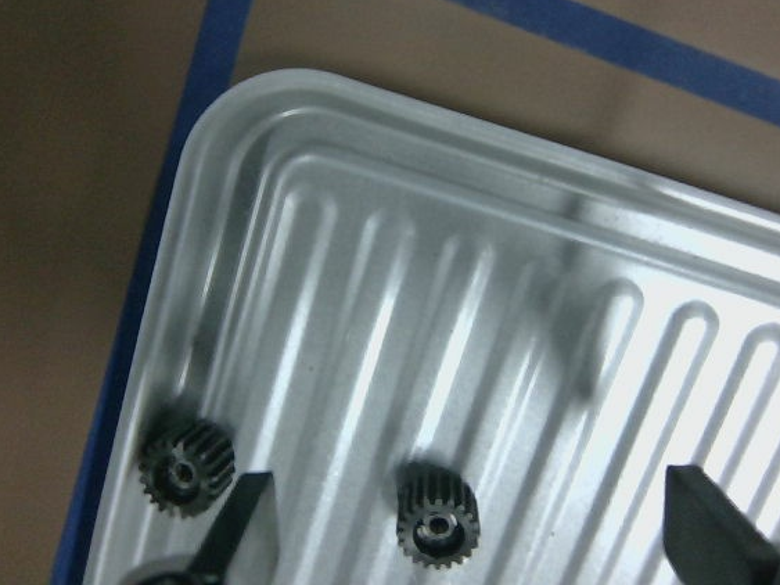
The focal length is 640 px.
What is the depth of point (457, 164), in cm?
15.4
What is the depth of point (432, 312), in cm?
16.2
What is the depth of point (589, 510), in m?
0.17
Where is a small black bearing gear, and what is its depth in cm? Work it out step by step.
Location: (186, 466)
Edge pixels: (156, 435), (218, 497)
Span in the image = sqrt((218 - 156)^2 + (497 - 435)^2) = 88 px
True span ≈ 2.2 cm
Depth = focal length * true span / span in the image = 640 * 2.2 / 88 = 16.0 cm
